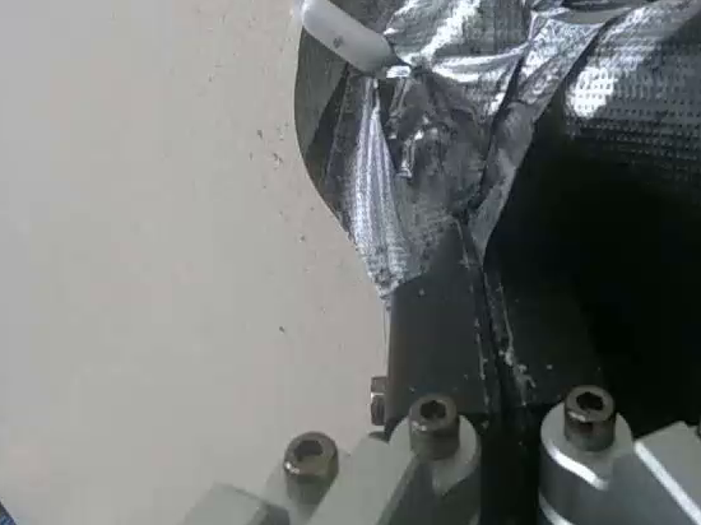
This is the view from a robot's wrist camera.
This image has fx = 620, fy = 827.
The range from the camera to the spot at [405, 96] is 0.132 m.
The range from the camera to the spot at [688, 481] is 0.073 m.
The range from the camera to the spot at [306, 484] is 0.091 m.
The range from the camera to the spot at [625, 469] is 0.082 m.
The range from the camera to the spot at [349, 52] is 0.135 m.
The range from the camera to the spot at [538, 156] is 0.118 m.
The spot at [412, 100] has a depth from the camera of 0.132 m.
